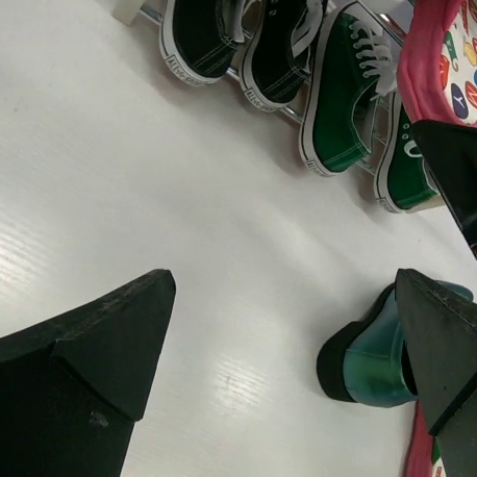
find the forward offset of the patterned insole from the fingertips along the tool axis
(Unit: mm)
265 millimeters
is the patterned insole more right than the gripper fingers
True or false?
True
